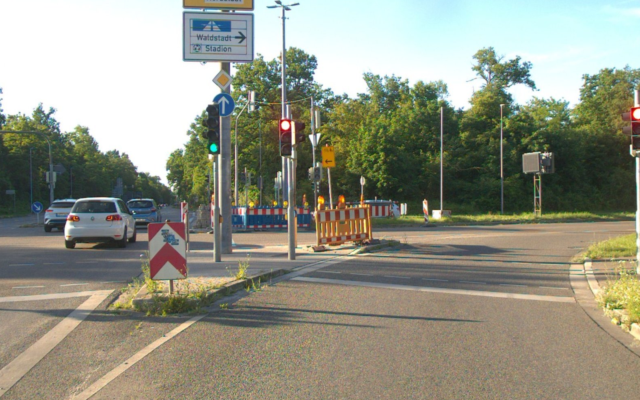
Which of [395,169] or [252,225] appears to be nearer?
[252,225]

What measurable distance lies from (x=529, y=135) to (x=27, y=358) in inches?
2743

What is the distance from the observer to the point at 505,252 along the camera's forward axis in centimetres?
1824

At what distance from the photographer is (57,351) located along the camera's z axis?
6.44 m

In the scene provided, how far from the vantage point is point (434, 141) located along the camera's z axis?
71.9 meters

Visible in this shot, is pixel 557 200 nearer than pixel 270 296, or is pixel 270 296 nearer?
pixel 270 296

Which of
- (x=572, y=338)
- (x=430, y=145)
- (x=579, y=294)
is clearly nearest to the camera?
(x=572, y=338)

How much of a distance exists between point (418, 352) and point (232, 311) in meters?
2.82

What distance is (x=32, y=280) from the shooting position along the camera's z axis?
39.0 ft

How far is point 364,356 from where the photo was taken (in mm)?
6393

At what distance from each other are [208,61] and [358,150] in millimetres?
48809

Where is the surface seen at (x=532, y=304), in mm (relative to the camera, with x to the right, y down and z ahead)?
(3135, 1471, 9755)

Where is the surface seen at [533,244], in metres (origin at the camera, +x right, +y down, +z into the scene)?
(6.94, 1.36, 21.47)

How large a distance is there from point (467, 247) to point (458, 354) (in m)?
13.6

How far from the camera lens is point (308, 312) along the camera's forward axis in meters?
8.57

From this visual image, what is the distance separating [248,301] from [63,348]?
10.3 ft

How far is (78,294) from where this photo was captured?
33.1 feet

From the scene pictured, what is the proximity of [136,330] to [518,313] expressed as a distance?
16.5 ft

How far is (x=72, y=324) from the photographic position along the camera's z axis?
7.79 m

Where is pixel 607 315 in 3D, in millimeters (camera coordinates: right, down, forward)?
(3963, 1518, 9149)

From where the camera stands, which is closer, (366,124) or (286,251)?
(286,251)

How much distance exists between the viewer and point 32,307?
29.1 ft

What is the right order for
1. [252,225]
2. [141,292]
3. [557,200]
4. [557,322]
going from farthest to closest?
[557,200], [252,225], [141,292], [557,322]
